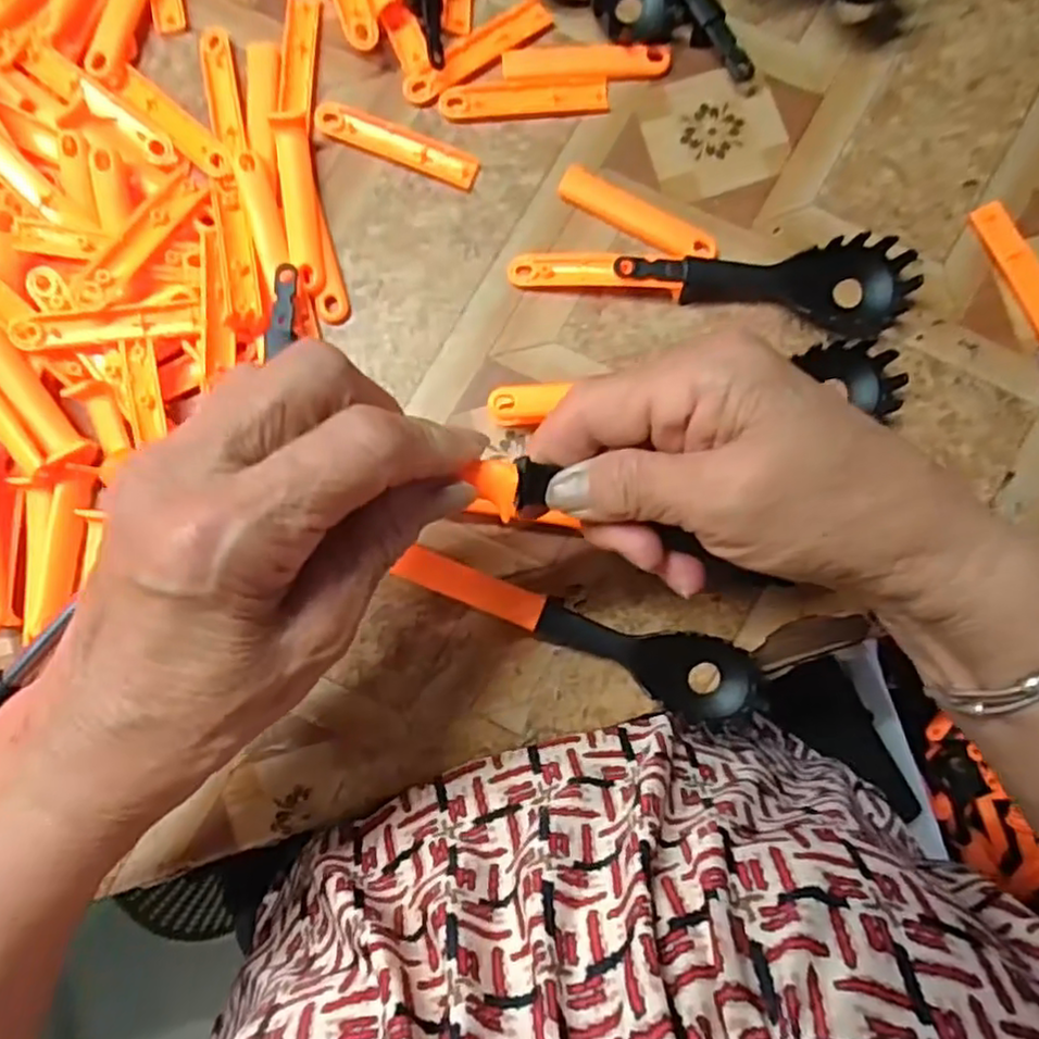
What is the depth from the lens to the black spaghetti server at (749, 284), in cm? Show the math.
Edge pixels: (637, 280), (915, 251)
Physical size parallel to the image plane ≈ 12.2 cm
Size in the image = √((915 - 637)² + (280 - 251)²) = 280 px
Focal length ≈ 720 px
Distance = focal length × physical size / size in the image = 720 × 12.2 / 280 = 31.4 cm
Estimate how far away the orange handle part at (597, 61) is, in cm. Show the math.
Edge pixels: (501, 59), (671, 64)
Physical size parallel to the image plane ≈ 7.8 cm
Size in the image = √((671 - 501)² + (64 - 59)²) = 170 px
Distance = focal length × physical size / size in the image = 720 × 7.8 / 170 = 33.0 cm
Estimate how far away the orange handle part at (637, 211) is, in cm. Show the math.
Edge pixels: (561, 176), (715, 257)
Physical size parallel to the image plane ≈ 7.8 cm
Size in the image = √((715 - 561)² + (257 - 176)²) = 174 px
Distance = focal length × physical size / size in the image = 720 × 7.8 / 174 = 32.3 cm
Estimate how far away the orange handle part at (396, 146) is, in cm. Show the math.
Edge pixels: (315, 112), (477, 176)
Physical size parallel to the image plane ≈ 7.9 cm
Size in the image = √((477 - 315)² + (176 - 112)²) = 174 px
Distance = focal length × physical size / size in the image = 720 × 7.9 / 174 = 32.7 cm
